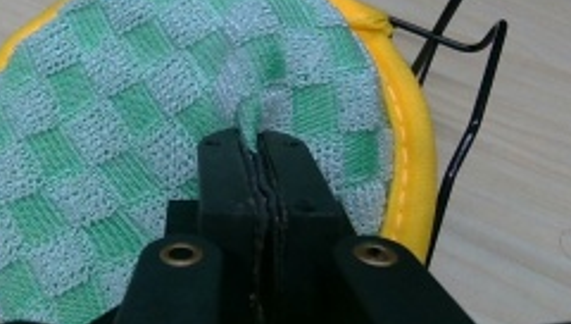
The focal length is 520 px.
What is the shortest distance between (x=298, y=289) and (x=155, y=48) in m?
0.074

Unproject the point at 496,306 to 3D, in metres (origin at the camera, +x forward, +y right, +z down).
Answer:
(0.198, 0.073, 0.050)

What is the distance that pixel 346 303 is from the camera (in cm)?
7.0

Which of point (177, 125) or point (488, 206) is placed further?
point (488, 206)

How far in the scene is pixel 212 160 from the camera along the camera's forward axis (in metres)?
0.093

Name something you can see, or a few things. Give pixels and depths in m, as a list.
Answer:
- round pot holder [186, 106]: 0.118 m

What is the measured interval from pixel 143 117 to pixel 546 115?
20.0cm

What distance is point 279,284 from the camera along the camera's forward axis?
3.13 inches

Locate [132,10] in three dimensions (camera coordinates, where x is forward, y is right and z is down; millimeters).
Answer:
(131, -40, -40)

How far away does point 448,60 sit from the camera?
0.261m

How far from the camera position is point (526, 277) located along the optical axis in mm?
207

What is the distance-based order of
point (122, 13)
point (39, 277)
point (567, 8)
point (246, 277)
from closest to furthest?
point (246, 277), point (39, 277), point (122, 13), point (567, 8)

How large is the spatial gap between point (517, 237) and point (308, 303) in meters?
0.159

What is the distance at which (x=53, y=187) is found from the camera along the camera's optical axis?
115 mm

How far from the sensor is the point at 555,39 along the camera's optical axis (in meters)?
0.281

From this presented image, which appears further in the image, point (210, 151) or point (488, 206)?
point (488, 206)

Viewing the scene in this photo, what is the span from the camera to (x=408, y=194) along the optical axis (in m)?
0.121

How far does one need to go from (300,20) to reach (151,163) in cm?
5.3
